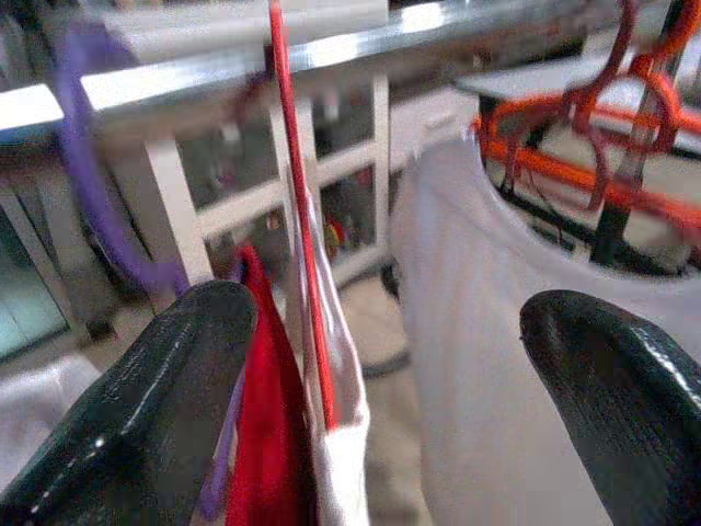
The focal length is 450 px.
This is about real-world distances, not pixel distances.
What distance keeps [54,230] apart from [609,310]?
3.932ft

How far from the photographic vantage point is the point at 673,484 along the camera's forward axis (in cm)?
6.0

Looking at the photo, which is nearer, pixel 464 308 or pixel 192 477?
pixel 192 477

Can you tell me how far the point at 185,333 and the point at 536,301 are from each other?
0.075m

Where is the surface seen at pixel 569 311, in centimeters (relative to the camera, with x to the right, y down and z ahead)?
(4.2, 0.9, 8.7)

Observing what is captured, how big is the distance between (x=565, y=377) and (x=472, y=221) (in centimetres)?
28.9

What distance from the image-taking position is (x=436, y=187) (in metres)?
0.388

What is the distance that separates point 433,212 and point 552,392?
31.0 cm

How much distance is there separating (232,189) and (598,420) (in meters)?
0.954

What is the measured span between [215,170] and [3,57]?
0.461m

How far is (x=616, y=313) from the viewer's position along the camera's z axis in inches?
3.17

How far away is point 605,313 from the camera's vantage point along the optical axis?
81mm

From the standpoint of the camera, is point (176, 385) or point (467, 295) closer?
point (176, 385)

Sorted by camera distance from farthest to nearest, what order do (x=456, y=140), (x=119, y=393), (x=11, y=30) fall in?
(x=11, y=30) > (x=456, y=140) > (x=119, y=393)

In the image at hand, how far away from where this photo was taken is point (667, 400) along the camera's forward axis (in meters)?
0.062

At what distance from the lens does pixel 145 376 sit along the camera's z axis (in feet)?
0.214

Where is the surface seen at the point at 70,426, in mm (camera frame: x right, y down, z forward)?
(-38, 22, 60)

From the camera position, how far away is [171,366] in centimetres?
6.8

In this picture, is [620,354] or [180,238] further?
[180,238]

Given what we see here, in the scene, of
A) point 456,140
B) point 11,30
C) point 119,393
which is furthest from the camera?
point 11,30

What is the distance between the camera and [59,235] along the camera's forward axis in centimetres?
102.9

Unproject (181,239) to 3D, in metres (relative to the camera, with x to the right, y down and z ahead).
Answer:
(-0.350, -0.049, 0.898)

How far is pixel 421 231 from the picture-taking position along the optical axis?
407 millimetres
